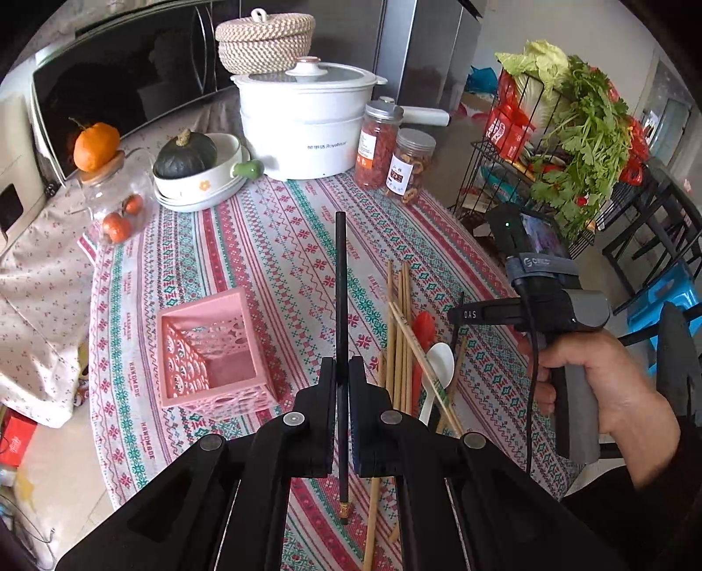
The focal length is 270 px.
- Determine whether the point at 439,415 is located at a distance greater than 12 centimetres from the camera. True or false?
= True.
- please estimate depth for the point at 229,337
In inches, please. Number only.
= 9.2
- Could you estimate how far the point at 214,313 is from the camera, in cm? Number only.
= 19.7
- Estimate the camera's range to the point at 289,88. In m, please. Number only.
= 0.277
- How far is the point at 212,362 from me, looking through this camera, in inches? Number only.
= 9.9
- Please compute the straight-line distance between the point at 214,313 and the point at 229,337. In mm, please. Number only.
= 44
